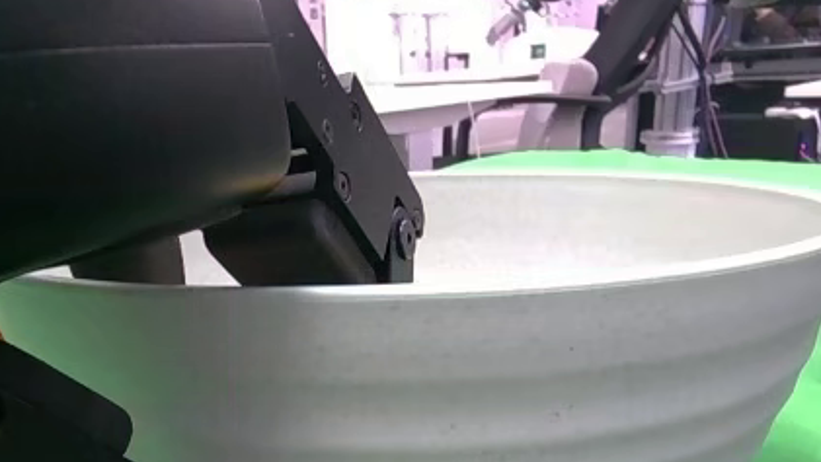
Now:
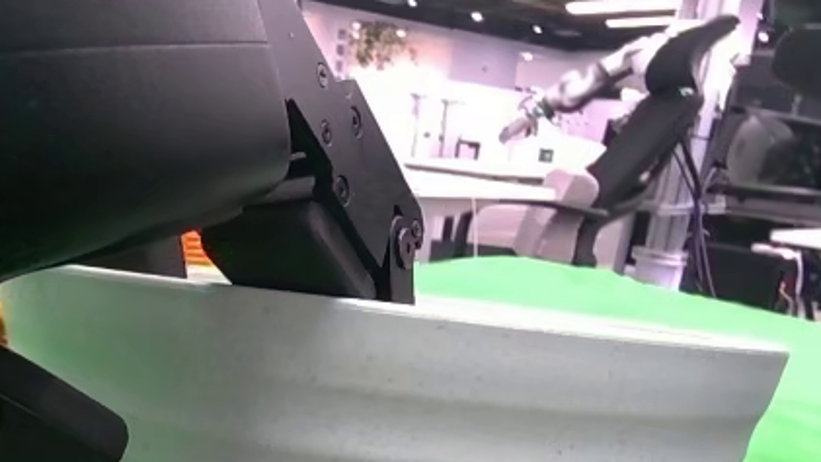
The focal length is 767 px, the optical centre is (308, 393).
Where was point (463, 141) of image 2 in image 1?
[450, 54]
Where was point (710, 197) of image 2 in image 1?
[716, 67]
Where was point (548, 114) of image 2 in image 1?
[535, 6]
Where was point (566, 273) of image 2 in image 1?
[575, 159]
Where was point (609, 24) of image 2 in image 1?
out of view
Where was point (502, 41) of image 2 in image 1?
out of view
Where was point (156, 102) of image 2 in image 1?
moved
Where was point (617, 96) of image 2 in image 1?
out of view
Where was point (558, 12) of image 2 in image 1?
out of view
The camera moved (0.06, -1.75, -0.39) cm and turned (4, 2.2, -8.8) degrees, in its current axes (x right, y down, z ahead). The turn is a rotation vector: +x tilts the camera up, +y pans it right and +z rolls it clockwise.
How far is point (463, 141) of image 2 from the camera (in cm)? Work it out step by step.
Match in image 1: (450, 54)
Lens distortion: small
Corrected for the turn = (450, 54) rotated by (-4, -2.2, 8.8) degrees = (461, 141)
Shift in x = 461 - 463 = -2 px, too small to triangulate
Depth by eye ~ 614.0 cm
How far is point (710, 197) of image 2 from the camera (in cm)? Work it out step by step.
Match in image 1: (716, 67)
Lens distortion: small
Corrected for the turn = (716, 67) rotated by (-4, -2.2, 8.8) degrees = (709, 194)
Shift in y = 194 - 197 = -3 px, too small to triangulate
Depth by eye ~ 292.2 cm
